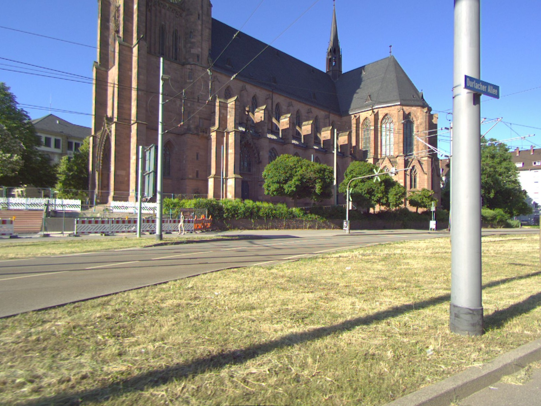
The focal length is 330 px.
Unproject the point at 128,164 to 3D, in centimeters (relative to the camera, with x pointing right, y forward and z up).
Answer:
(-1684, 3886, 436)

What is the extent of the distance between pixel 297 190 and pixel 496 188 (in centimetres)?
5527

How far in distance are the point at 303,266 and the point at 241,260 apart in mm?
2247

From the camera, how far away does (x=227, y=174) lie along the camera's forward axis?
42.1 metres

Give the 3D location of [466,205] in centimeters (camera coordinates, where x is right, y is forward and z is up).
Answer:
(234, 407, -3)

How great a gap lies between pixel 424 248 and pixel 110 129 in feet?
117

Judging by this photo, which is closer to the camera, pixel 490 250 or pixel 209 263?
pixel 209 263

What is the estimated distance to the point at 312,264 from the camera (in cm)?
1058

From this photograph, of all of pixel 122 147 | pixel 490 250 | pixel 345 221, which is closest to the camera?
pixel 490 250

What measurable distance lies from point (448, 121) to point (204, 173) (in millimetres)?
42010

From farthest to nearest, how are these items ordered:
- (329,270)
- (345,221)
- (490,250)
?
(345,221) → (490,250) → (329,270)

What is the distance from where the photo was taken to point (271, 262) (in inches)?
428

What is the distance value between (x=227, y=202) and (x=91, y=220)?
1292 cm

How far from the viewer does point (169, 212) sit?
1003 inches

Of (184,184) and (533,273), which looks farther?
(184,184)

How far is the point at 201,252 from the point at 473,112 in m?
10.8

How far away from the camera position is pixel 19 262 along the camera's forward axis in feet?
31.7

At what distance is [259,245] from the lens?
1700 centimetres

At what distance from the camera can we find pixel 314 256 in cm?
1272

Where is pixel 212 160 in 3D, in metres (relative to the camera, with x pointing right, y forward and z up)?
(-7.26, 41.63, 5.10)

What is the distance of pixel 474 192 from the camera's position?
408cm

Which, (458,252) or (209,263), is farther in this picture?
(209,263)

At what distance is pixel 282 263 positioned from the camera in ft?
34.5
